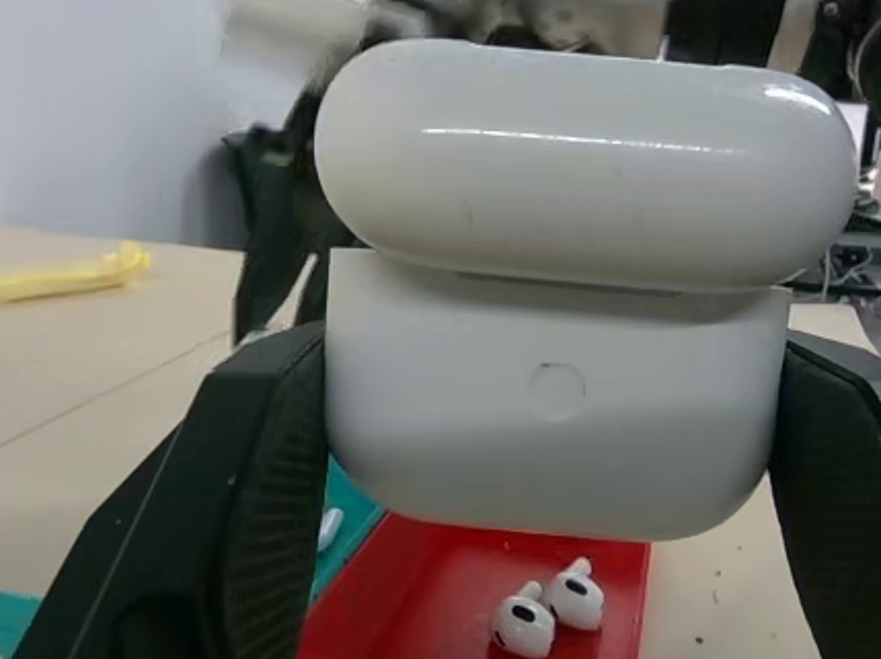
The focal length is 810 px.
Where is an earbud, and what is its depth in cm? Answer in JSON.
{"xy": [576, 596], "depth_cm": 25.1}
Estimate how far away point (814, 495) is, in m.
0.081
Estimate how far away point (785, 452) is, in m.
0.088
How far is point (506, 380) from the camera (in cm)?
8.5
